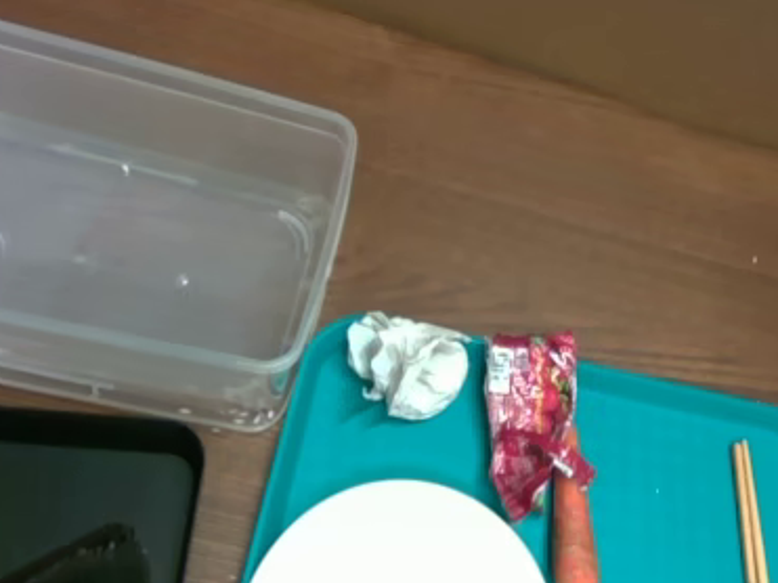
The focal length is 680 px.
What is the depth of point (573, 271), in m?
0.56
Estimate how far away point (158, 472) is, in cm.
41.4
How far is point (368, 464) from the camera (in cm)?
44.6
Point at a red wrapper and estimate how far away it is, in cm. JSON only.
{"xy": [529, 361], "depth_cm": 47.6}
